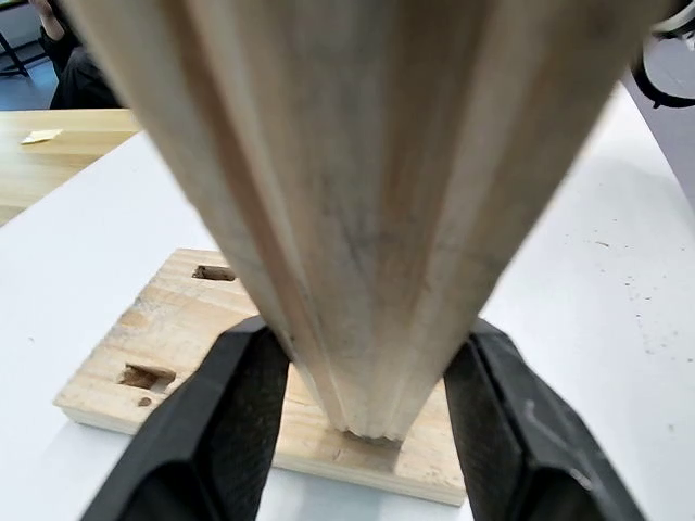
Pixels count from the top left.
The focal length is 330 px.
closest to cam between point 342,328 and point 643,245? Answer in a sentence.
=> Point 342,328 sits closer.
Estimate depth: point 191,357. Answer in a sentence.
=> That's 18.3 cm.
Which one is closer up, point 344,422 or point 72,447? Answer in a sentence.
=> The nearer one is point 344,422.
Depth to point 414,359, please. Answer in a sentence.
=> That's 7.3 cm.
